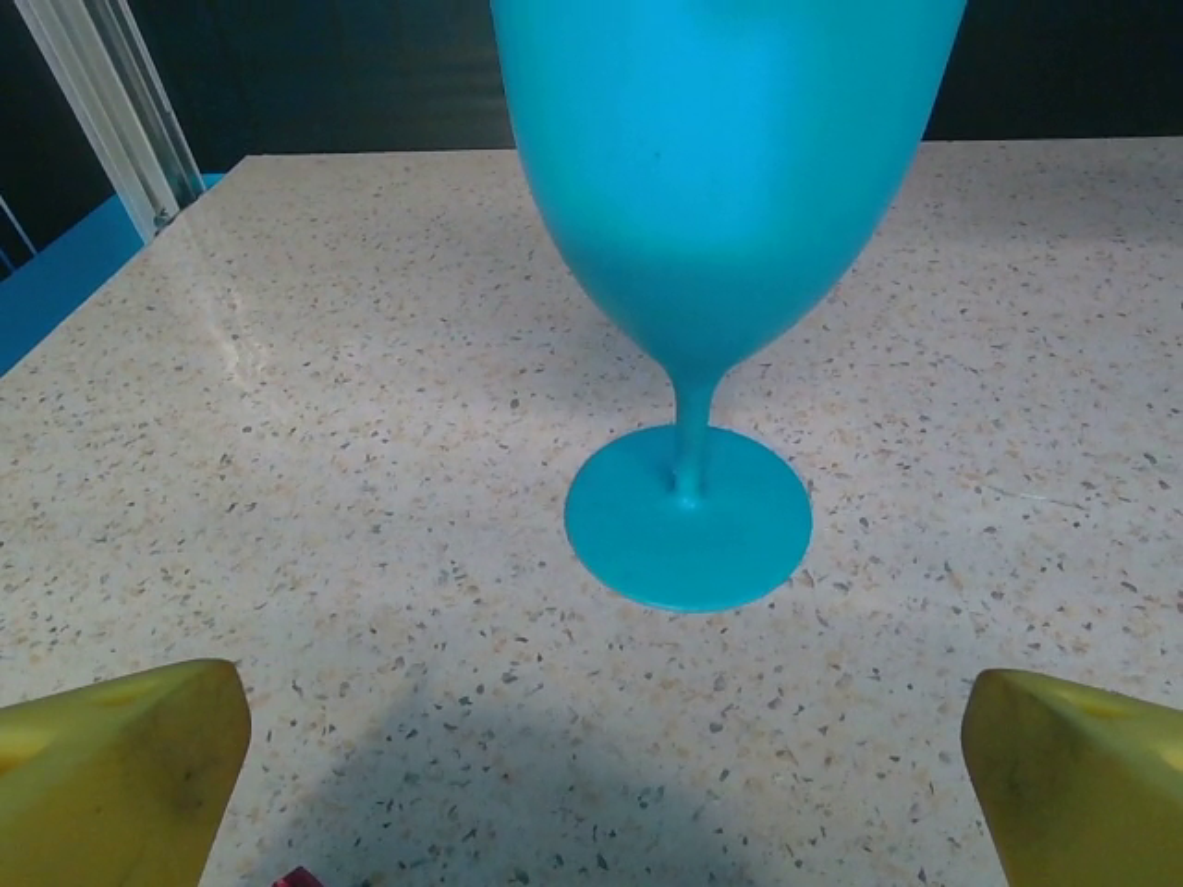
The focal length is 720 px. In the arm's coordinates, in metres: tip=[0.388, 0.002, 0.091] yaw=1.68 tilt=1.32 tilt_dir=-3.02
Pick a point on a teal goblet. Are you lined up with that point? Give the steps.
Teal goblet: pixel (688, 523)
Spot straight below the gripper: below the image
Offset right in the image ≈ 0.023 m
Offset up in the image ≈ 0.098 m
Image right, in the arm's axes = (cos(yaw), sin(yaw)) = (cos(1.68), sin(1.68)) = (-0.109, 0.994)
Image up, in the arm's axes = (-sin(yaw), cos(yaw)) = (-0.994, -0.109)
Move = offset right × image right + offset up × image up = 0.023 × (-0.109, 0.994) + 0.098 × (-0.994, -0.109) = (-0.100, 0.012) m
Target = tip + move = (0.388, 0.002) + (-0.100, 0.012) = (0.288, 0.014) m
Distance to move = √((-0.100)² + 0.012²) = 0.101 m
Lined up (within 0.02 m)? 0.101 ≥ 0.02, so no
